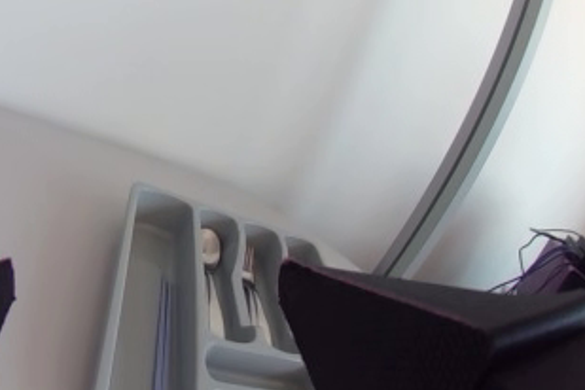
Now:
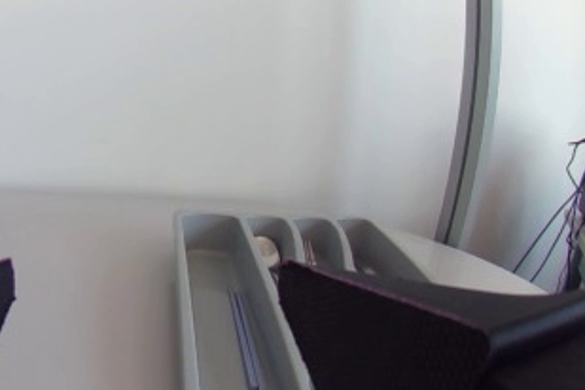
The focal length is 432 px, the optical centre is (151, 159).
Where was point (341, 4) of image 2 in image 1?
[364, 19]
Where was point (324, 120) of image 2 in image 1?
[308, 123]
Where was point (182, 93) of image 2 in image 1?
[177, 56]
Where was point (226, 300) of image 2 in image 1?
[157, 288]
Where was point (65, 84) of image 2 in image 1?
[63, 13]
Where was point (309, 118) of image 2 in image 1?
[294, 117]
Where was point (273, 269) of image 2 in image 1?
[209, 268]
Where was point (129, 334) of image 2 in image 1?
[59, 304]
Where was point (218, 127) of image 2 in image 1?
[202, 99]
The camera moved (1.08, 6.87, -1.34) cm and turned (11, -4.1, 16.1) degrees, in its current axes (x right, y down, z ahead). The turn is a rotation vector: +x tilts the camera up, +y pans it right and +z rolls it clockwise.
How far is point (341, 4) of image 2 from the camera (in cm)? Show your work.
In image 1: (364, 19)
Lens distortion: too large to triangulate
Estimated depth ≈ 75.1 cm
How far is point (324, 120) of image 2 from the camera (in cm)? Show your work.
In image 1: (308, 123)
Lens distortion: too large to triangulate
Estimated depth ≈ 80.3 cm
